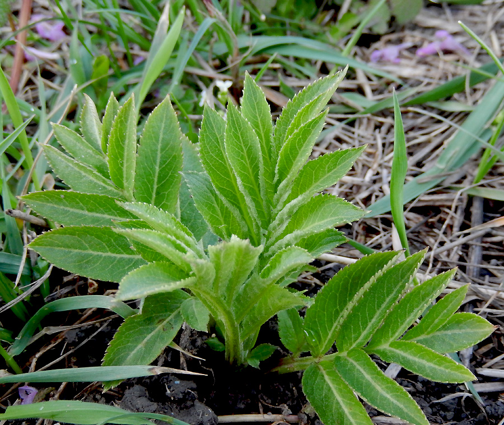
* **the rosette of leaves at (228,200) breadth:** 15.7 cm
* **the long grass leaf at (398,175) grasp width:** 0.8 cm
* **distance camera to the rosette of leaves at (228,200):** 33.4 cm
